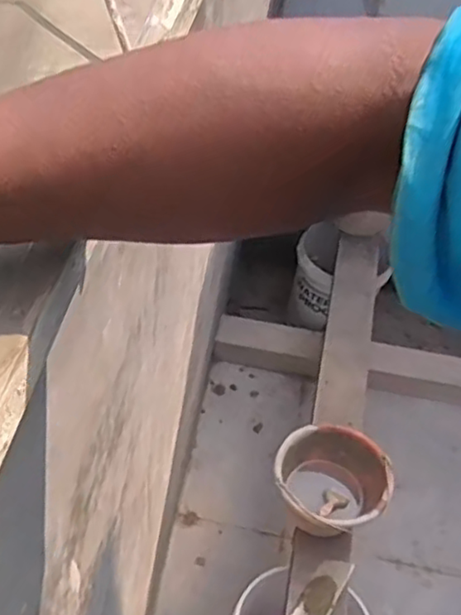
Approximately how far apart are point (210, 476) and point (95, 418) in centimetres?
141.0

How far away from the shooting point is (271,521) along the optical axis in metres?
1.782

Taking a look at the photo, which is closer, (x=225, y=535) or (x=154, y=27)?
(x=154, y=27)

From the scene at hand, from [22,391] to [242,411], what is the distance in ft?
5.754

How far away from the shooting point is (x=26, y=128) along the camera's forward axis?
0.223 meters

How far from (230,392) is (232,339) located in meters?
0.165

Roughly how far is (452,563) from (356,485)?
48.1 centimetres

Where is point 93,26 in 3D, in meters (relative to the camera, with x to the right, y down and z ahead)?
(-0.087, -0.172, 0.421)

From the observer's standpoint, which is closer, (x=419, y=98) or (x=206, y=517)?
(x=419, y=98)

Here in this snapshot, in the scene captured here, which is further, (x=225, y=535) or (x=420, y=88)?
(x=225, y=535)

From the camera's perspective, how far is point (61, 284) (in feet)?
0.973

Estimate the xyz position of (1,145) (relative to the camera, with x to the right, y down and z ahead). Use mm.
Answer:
(-78, -54, 220)

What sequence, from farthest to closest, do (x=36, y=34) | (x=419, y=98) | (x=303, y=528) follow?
(x=303, y=528) → (x=36, y=34) → (x=419, y=98)

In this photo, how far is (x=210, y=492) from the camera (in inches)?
71.54

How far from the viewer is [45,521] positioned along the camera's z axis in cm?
40.9

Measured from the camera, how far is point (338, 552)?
1318mm

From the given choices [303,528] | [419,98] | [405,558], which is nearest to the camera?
[419,98]

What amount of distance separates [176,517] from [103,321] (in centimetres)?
140.5

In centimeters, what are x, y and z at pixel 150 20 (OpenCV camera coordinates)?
(-5.2, -17.6, 42.7)

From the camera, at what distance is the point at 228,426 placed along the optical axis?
195.0 cm

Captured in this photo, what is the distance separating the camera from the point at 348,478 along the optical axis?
1.447 meters

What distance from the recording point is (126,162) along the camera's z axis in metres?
0.230

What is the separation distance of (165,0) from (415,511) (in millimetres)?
1563
